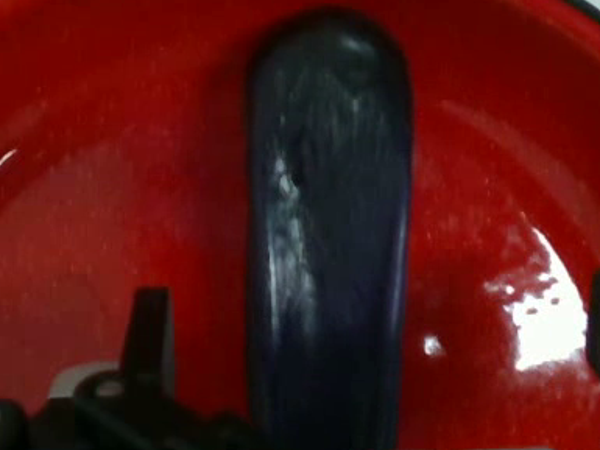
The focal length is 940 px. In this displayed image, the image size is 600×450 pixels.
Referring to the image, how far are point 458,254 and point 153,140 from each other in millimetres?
80

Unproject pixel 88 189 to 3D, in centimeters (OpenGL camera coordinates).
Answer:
(-5.2, 0.9, -22.7)

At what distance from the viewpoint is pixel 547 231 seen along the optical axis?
236 millimetres

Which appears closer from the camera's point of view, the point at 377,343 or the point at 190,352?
the point at 377,343

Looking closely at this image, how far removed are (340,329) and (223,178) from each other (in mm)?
51

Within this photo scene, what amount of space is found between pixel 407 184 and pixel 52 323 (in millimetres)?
92

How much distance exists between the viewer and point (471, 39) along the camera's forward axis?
21.3 cm

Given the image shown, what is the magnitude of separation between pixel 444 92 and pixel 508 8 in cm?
2.9

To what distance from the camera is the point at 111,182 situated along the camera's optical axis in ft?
0.75

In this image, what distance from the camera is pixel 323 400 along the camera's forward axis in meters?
0.20

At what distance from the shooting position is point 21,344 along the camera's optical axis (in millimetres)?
227

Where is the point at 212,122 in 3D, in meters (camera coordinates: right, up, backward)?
(-0.021, 0.025, -0.229)

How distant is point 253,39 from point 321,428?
90 millimetres

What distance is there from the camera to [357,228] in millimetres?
203

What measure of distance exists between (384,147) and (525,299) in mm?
61

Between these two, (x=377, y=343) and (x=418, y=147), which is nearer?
(x=377, y=343)

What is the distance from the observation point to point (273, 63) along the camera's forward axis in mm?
204

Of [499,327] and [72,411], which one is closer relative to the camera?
[72,411]

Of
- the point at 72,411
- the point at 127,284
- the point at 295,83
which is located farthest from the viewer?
the point at 127,284

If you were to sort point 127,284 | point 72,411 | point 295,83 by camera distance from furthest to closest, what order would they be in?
point 127,284, point 295,83, point 72,411

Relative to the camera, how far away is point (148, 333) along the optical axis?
156mm

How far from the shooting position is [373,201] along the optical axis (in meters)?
0.20

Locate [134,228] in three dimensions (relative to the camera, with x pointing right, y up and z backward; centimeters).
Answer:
(-4.0, -0.1, -22.9)
